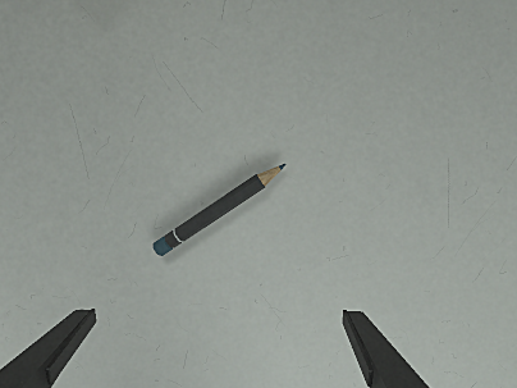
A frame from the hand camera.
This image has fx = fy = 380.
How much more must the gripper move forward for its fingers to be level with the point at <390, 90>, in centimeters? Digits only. 11.8
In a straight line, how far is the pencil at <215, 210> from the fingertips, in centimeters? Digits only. 10.8
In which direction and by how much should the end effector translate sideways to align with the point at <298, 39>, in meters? 0.035 right
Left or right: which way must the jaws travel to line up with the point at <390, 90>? right
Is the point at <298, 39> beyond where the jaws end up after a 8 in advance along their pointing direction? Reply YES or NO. NO.
